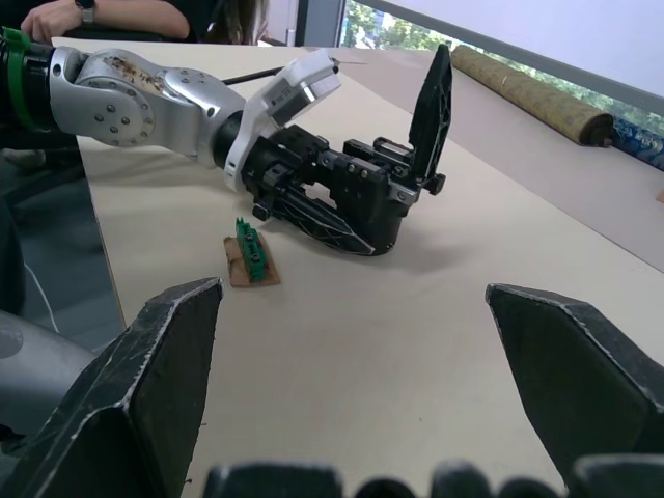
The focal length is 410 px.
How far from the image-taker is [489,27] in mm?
851

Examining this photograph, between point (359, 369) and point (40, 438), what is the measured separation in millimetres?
169

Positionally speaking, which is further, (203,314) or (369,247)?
(369,247)

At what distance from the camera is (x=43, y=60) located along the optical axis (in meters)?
0.260

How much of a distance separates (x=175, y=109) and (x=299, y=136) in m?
0.088

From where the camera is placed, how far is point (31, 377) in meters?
0.337

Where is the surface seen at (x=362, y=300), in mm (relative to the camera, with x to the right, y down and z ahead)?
(19, 31, 250)

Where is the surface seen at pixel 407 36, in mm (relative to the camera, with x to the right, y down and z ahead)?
(218, -619, 1165)

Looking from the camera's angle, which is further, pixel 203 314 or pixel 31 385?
pixel 31 385

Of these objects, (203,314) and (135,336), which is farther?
(203,314)

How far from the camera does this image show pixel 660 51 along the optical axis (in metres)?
0.635

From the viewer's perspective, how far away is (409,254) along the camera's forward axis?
11.51 inches

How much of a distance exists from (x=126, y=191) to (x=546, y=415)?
309 mm

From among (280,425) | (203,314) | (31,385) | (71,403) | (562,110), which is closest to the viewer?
(71,403)

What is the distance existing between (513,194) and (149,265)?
1.081ft

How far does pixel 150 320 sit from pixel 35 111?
28.1 cm

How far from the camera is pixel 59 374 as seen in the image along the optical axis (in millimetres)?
357

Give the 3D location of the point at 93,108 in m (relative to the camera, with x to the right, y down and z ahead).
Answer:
(-0.161, -0.095, 0.269)

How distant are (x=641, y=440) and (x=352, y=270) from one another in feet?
0.704

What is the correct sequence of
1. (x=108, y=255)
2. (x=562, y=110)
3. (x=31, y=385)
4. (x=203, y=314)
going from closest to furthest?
(x=203, y=314), (x=108, y=255), (x=31, y=385), (x=562, y=110)

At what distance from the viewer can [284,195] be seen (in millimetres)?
275

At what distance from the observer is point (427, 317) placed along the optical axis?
245mm

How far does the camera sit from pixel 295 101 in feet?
0.810
